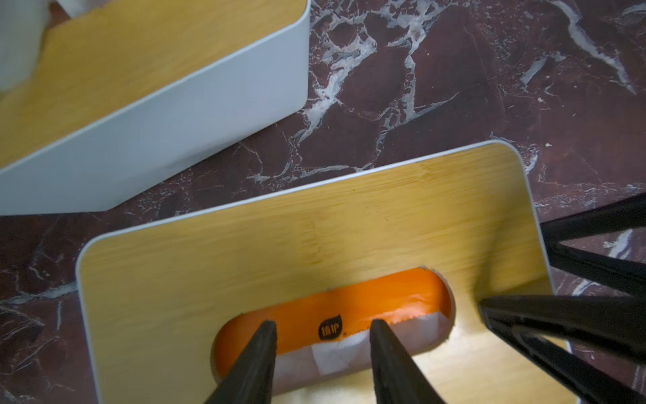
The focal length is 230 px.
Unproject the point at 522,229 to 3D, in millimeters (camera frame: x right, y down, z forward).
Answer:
(95, 12, 108)

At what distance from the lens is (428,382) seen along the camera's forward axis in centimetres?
6.2

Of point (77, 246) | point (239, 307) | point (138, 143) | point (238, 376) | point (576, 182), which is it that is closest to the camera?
point (238, 376)

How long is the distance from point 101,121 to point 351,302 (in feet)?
0.46

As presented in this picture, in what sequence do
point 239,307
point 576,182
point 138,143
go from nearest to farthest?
1. point 239,307
2. point 138,143
3. point 576,182

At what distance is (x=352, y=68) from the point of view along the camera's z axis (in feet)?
0.67

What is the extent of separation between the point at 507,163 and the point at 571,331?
0.07 metres

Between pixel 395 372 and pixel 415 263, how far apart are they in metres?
0.05

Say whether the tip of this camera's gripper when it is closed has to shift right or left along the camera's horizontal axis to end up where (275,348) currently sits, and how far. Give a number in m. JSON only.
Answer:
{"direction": "left", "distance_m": 0.019}

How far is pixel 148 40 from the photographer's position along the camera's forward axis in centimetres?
10.4

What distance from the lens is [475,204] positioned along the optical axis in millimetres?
107

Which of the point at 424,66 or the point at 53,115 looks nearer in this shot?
the point at 53,115

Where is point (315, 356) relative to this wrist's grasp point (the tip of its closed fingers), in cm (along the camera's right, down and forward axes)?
(-0.3, 1.9, 1.3)

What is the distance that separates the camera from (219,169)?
0.646ft

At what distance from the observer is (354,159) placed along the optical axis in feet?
0.66

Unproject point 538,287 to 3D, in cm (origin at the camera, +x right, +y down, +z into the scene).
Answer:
(10.3, 3.8, 10.7)

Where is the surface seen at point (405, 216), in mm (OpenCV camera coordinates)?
(39, 7, 106)

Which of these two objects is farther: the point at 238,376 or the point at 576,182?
the point at 576,182

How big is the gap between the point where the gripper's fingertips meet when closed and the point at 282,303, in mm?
22

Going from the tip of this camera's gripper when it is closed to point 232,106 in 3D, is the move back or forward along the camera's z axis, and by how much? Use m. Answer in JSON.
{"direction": "forward", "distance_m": 0.047}

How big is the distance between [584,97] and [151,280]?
1.197 ft

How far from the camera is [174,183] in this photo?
0.639 feet

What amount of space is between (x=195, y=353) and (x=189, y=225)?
0.05 m

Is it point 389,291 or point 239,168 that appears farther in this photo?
point 239,168

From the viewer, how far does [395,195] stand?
10.6cm

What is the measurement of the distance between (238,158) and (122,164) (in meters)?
0.08

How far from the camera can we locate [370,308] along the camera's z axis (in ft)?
0.37
